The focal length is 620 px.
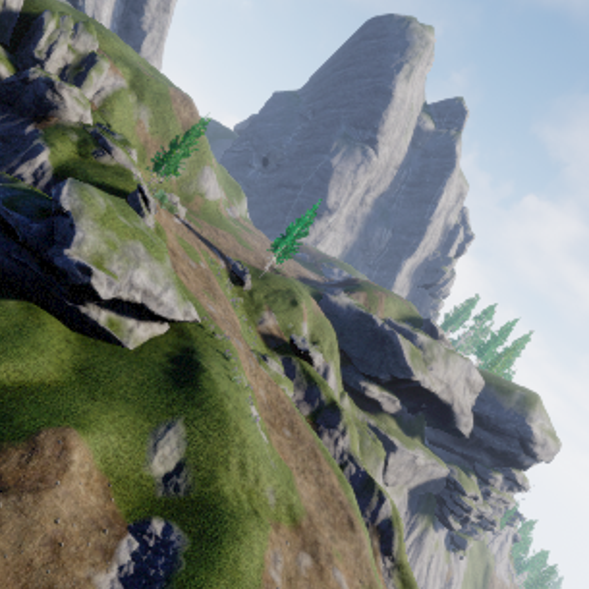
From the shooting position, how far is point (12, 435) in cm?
2719

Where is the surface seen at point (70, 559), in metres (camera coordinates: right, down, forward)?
(-9.48, 11.18, 24.34)

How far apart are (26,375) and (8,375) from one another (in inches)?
36.4

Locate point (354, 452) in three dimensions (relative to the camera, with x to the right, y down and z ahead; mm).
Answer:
(5083, 14365, 55540)

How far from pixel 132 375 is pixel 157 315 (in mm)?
5438

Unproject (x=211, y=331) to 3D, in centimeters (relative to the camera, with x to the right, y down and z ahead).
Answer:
(-625, 278, 4455)

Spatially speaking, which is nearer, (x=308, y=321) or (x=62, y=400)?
(x=62, y=400)

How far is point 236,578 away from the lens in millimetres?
27739

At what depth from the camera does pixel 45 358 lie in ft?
106

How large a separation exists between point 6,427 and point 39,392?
10.6ft

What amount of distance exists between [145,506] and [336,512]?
15629mm

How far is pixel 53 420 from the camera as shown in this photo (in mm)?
28989

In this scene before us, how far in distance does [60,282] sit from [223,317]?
1818cm

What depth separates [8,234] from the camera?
36.3m

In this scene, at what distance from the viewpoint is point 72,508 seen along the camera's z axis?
85.9 ft

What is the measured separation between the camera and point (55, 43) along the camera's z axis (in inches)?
2432

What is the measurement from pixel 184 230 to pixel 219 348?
2154 cm

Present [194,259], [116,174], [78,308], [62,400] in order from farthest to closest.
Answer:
1. [194,259]
2. [116,174]
3. [78,308]
4. [62,400]

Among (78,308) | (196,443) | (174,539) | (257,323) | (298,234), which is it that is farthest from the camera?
(298,234)

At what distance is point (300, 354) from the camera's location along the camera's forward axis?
6042 centimetres

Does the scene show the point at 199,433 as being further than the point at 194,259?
No

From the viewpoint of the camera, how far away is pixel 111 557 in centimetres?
2579
